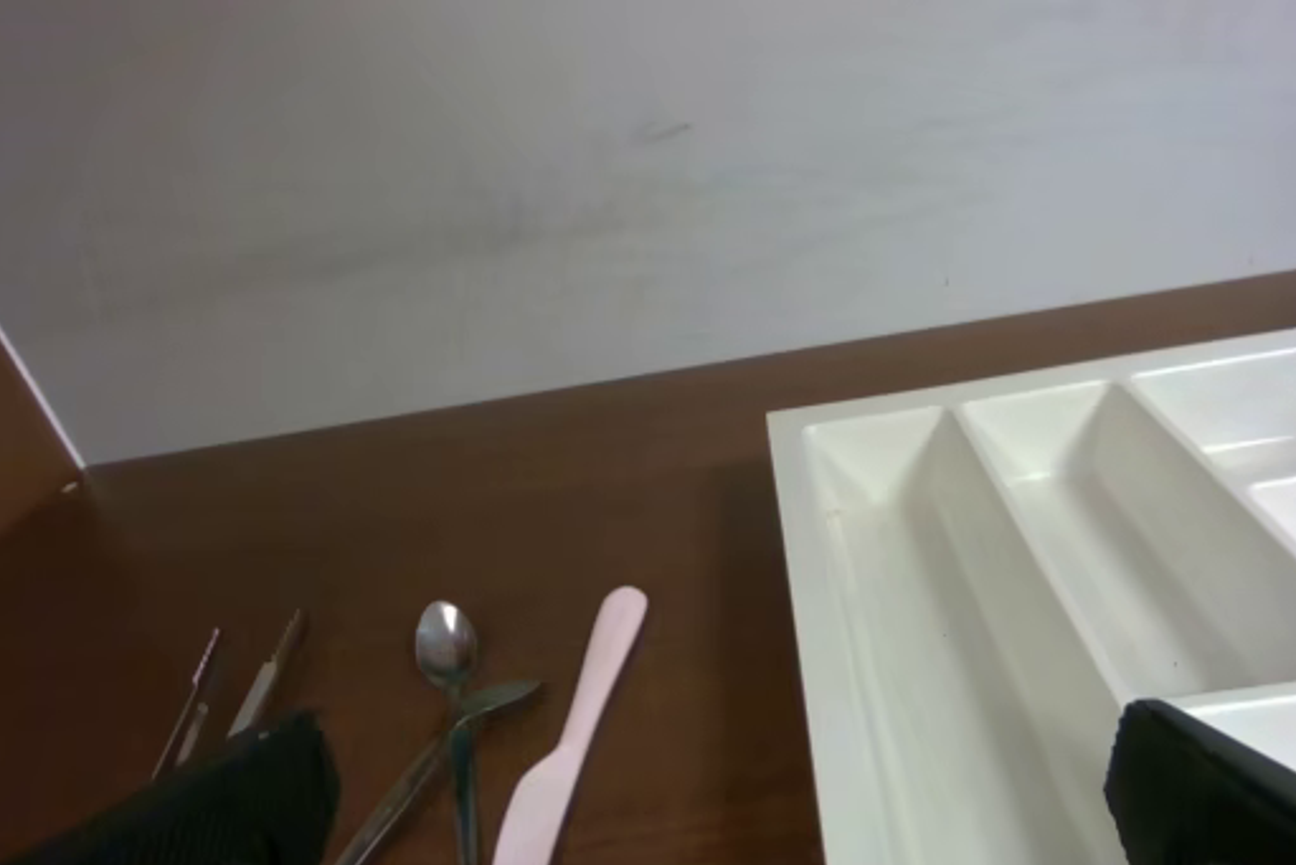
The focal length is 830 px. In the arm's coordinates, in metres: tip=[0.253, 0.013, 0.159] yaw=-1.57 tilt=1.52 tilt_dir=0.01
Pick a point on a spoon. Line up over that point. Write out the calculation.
Spoon: at (447, 635)
Spot straight below the gripper: below the picture
Gap right in the picture ≈ -0.153 m
Gap up in the picture ≈ 0.216 m
Picture right, in the arm's axes = (cos(yaw), sin(yaw)) = (cos(-1.57), sin(-1.57)) = (0.001, -1.000)
Picture up, in the arm's axes = (-sin(yaw), cos(yaw)) = (1.000, 0.001)
Move = gap right × picture right + gap up × picture up = -0.153 × (0.001, -1.000) + 0.216 × (1.000, 0.001) = (0.216, 0.153) m
Target = tip + move = (0.253, 0.013) + (0.216, 0.153) = (0.469, 0.166) m
Length of the move = √(0.216² + 0.153²) = 0.265 m
Lined up before the move (within 0.02 m)? 0.265 ≥ 0.02, so no
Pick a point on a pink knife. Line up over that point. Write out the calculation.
Pink knife: at (536, 812)
Spot straight below the gripper: below the picture
Gap right in the picture ≈ -0.099 m
Gap up in the picture ≈ 0.132 m
Picture right, in the arm's axes = (cos(yaw), sin(yaw)) = (cos(-1.57), sin(-1.57)) = (0.001, -1.000)
Picture up, in the arm's axes = (-sin(yaw), cos(yaw)) = (1.000, 0.001)
Move = gap right × picture right + gap up × picture up = -0.099 × (0.001, -1.000) + 0.132 × (1.000, 0.001) = (0.132, 0.099) m
Target = tip + move = (0.253, 0.013) + (0.132, 0.099) = (0.385, 0.112) m
Length of the move = √(0.132² + 0.099²) = 0.165 m
Lined up before the move (within 0.02 m)? 0.165 ≥ 0.02, so no
